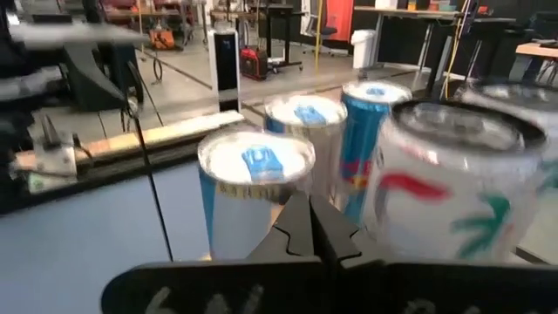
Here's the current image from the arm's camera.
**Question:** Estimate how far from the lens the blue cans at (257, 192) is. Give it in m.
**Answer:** The depth of the blue cans at (257, 192) is 0.113 m.

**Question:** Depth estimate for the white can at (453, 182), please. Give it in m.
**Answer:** Measured from the camera, the white can at (453, 182) is 0.094 m away.

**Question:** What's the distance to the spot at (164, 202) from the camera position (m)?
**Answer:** From the look of it, the spot at (164, 202) is 0.377 m from the camera.

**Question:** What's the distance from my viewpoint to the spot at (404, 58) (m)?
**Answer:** From where the picture was taken, the spot at (404, 58) is about 4.487 m away.

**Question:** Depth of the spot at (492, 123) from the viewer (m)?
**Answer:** The camera's distance to the spot at (492, 123) comes out to 0.108 m.

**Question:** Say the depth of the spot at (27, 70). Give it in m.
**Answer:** In this image, the depth of the spot at (27, 70) is roughly 0.222 m.

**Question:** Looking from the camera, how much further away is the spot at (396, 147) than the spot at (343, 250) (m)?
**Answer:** The front-to-back separation from the spot at (343, 250) back to the spot at (396, 147) is 0.042 m.

